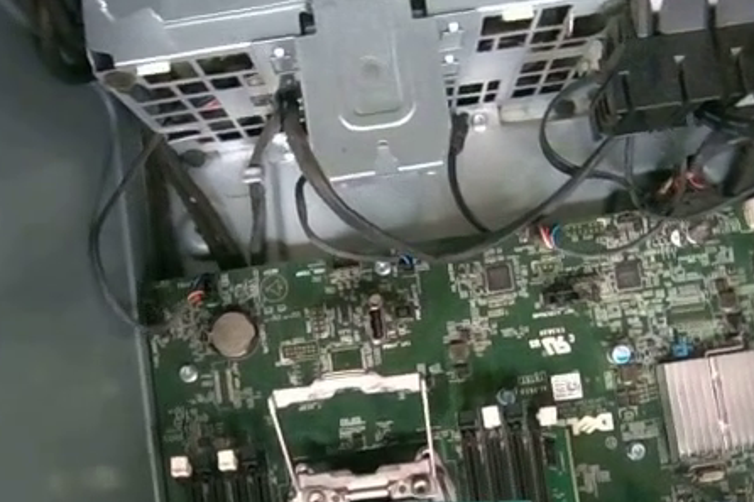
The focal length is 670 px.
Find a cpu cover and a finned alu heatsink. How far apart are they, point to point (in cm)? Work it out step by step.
Cpu cover: at (352, 404), depth ≈ 30.3 cm
Finned alu heatsink: at (722, 401), depth ≈ 29.1 cm
Gap in the image plane ≈ 16.2 cm
Depth gap = 30.3 − 29.1 = 1.2 cm
Total distance = √(gap in the image plane² + depth gap²) = √(16.2² + 1.2²) = 16.2 cm
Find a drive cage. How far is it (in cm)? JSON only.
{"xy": [355, 49], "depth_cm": 23.0}
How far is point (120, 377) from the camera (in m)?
0.28
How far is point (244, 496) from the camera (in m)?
0.30
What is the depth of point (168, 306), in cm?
30.7
